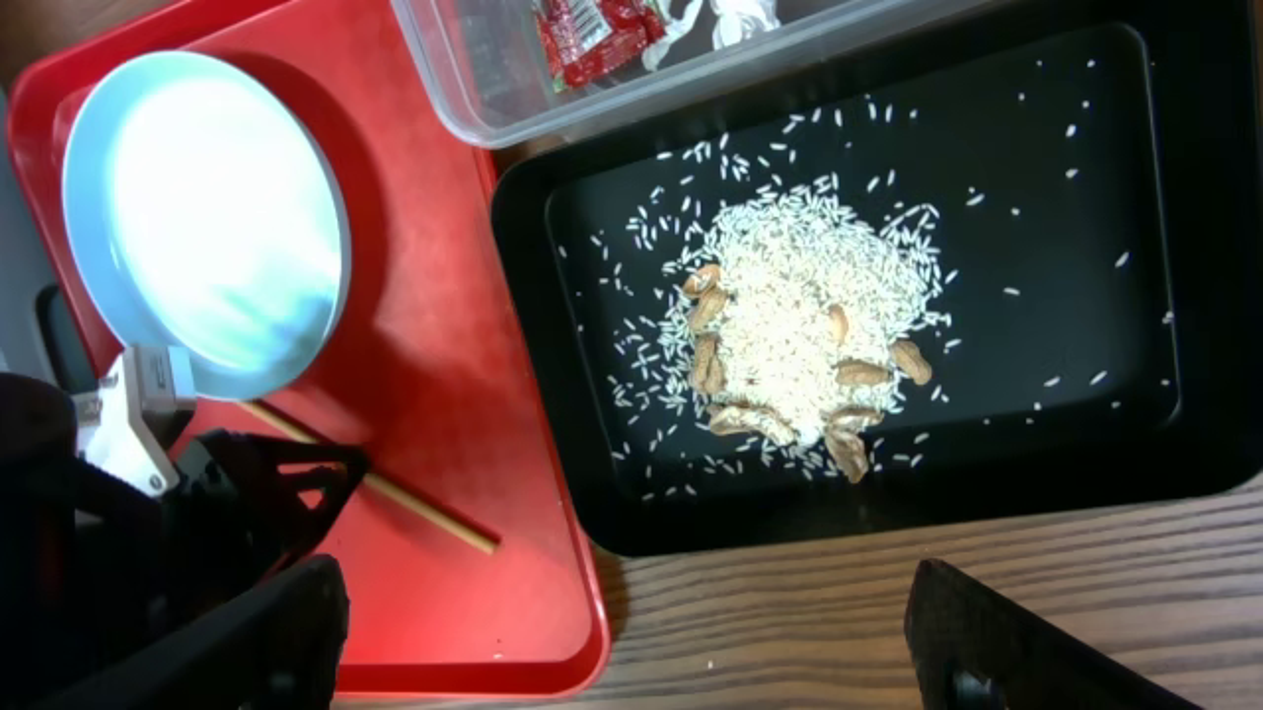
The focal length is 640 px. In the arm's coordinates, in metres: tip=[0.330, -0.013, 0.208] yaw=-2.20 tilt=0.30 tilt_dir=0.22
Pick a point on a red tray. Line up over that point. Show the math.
Red tray: pixel (476, 624)
Going straight down, the gripper lands at: (733, 329)
Error right in the image ≈ -0.144 m
Error up in the image ≈ -0.190 m
Image right, in the arm's axes = (cos(yaw), sin(yaw)) = (cos(-2.20), sin(-2.20)) = (-0.589, -0.808)
Image up, in the arm's axes = (-sin(yaw), cos(yaw)) = (0.808, -0.589)
Move = error right × image right + error up × image up = -0.144 × (-0.589, -0.808) + (-0.190) × (0.808, -0.589) = (-0.069, 0.228) m
Target = tip + move = (0.330, -0.013) + (-0.069, 0.228) = (0.261, 0.215) m
Distance to move = √((-0.069)² + 0.228²) = 0.238 m
Lined up before the move (within 0.02 m)? 0.238 ≥ 0.02, so no
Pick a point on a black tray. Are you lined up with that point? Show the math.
Black tray: pixel (1129, 440)
Going straight down, the gripper lands at: (733, 329)
Error right in the image ≈ 0.168 m
Error up in the image ≈ -0.039 m
Image right, in the arm's axes = (cos(yaw), sin(yaw)) = (cos(-2.20), sin(-2.20)) = (-0.589, -0.808)
Image up, in the arm's axes = (-sin(yaw), cos(yaw)) = (0.808, -0.589)
Move = error right × image right + error up × image up = 0.168 × (-0.589, -0.808) + (-0.039) × (0.808, -0.589) = (-0.130, -0.113) m
Target = tip + move = (0.330, -0.013) + (-0.130, -0.113) = (0.200, -0.126) m
Distance to move = √((-0.130)² + (-0.113)²) = 0.172 m
Lined up (within 0.02 m)? 0.172 ≥ 0.02, so no
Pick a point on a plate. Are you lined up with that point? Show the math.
Plate: pixel (204, 208)
Going straight down, the gripper lands at: (733, 329)
Error right in the image ≈ -0.295 m
Error up in the image ≈ 0.052 m
Image right, in the arm's axes = (cos(yaw), sin(yaw)) = (cos(-2.20), sin(-2.20)) = (-0.589, -0.808)
Image up, in the arm's axes = (-sin(yaw), cos(yaw)) = (0.808, -0.589)
Move = error right × image right + error up × image up = -0.295 × (-0.589, -0.808) + 0.052 × (0.808, -0.589) = (0.216, 0.208) m
Target = tip + move = (0.330, -0.013) + (0.216, 0.208) = (0.546, 0.195) m
Distance to move = √(0.216² + 0.208²) = 0.300 m
Lined up (within 0.02 m)? 0.300 ≥ 0.02, so no
